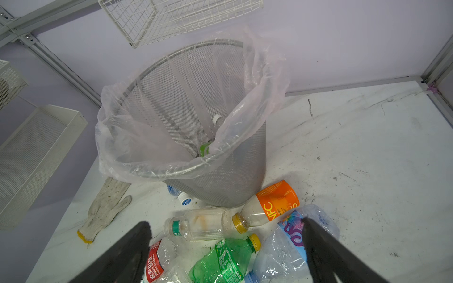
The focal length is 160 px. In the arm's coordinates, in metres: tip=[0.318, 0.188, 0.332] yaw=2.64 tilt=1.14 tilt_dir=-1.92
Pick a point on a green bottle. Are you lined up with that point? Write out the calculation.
Green bottle: pixel (222, 266)
Where the gripper would land, going straight down: (268, 252)
Gap right in the image ~ -0.087 m
Gap up in the image ~ -0.019 m
Image right, in the arm's axes = (cos(yaw), sin(yaw)) = (cos(2.64), sin(2.64)) = (-0.877, 0.481)
Image up, in the arm's axes = (-sin(yaw), cos(yaw)) = (-0.481, -0.877)
Move = gap right * image right + gap up * image up = -0.087 * (-0.877, 0.481) + (-0.019) * (-0.481, -0.877) = (0.085, -0.025) m
New position = tip + move = (0.318, 0.188) + (0.085, -0.025) = (0.403, 0.163) m
Length of the move = sqrt(0.085**2 + (-0.025)**2) = 0.089 m
Lined up (within 0.02 m)? 0.089 >= 0.02, so no
